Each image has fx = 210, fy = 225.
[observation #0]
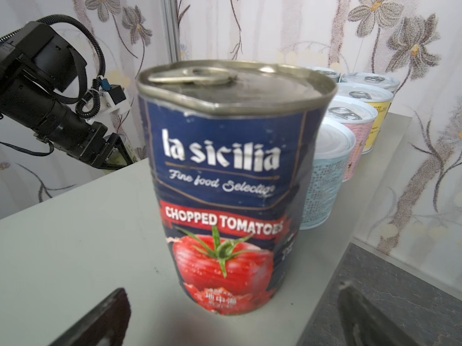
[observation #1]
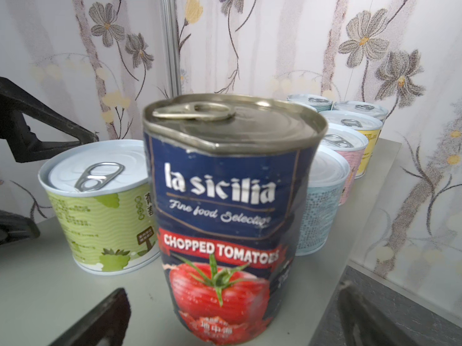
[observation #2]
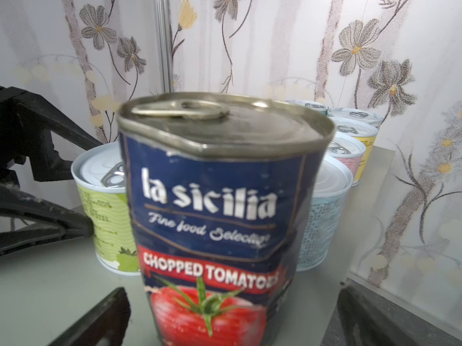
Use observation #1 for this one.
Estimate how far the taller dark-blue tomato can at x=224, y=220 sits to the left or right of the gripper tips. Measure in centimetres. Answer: Left: 0.2 cm
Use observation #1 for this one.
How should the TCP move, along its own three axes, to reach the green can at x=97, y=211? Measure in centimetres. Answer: Left: 7.4 cm, up: 2.0 cm, forward: 3.7 cm
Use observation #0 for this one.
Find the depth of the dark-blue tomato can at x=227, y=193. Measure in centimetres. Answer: 7.2 cm
